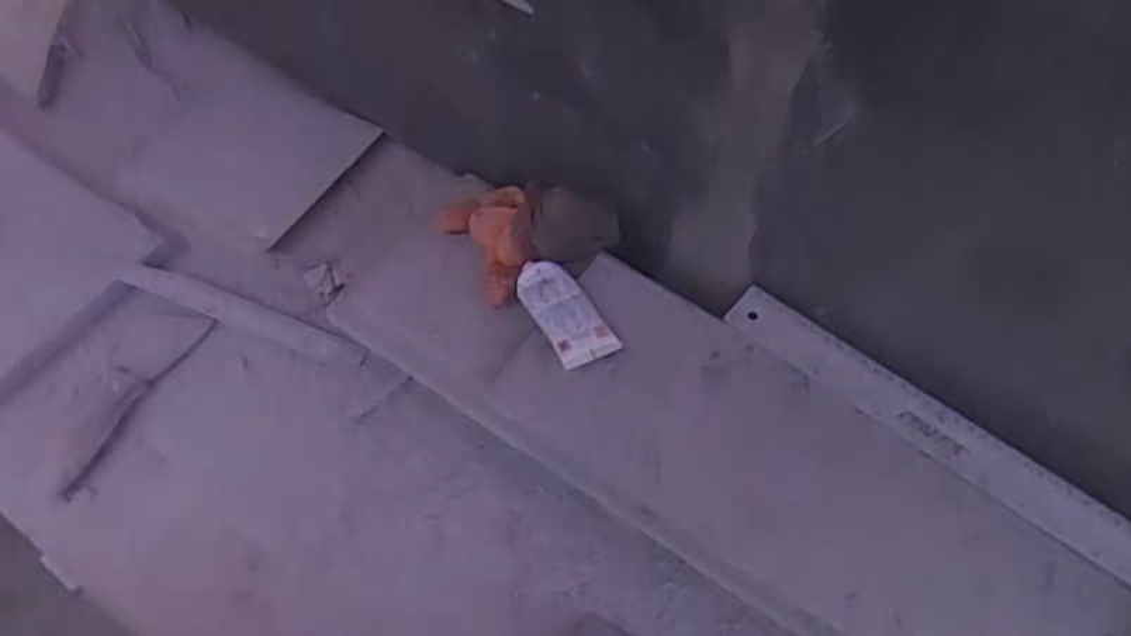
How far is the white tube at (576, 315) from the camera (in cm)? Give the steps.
Edges: (531, 262), (595, 360)
Actual span: about 8.3 cm
Span in the image = sqrt((595 - 531)^2 + (360 - 262)^2) = 117 px
Focal length: about 890 px
Depth = focal length * actual span / span in the image = 890 * 8.3 / 117 = 63.1 cm
